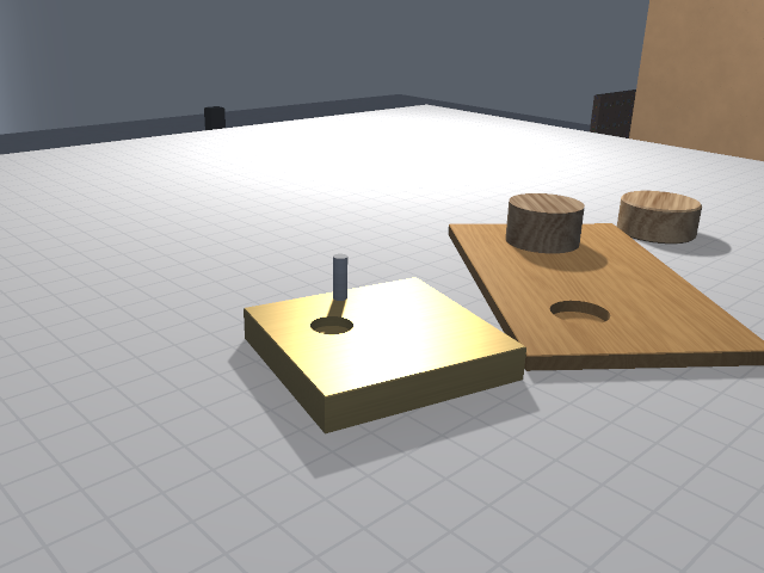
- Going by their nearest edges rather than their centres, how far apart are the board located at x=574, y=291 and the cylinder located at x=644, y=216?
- 0.3 inches.
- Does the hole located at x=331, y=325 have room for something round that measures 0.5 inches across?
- Yes.
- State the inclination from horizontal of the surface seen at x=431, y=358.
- 0°.
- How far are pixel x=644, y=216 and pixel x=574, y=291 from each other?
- 5.9 inches.
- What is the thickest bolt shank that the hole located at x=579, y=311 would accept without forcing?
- 1.3 inches.
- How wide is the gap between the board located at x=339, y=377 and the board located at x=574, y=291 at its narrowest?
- 0.3 inches.
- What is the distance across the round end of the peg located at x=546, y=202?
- 2.0 inches.
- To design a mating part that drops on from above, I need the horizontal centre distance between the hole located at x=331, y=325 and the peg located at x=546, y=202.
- 8.4 inches.
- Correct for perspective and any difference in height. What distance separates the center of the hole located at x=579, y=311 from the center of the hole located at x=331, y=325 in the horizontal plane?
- 5.5 inches.
